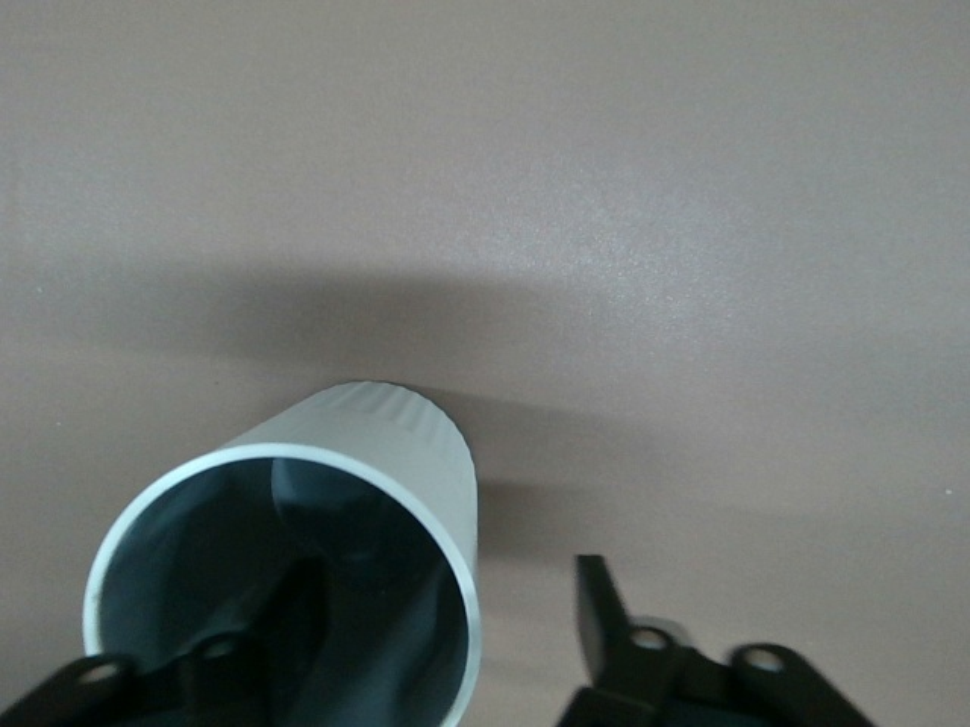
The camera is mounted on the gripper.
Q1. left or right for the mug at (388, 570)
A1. left

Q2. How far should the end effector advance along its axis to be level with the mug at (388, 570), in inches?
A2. 1.7

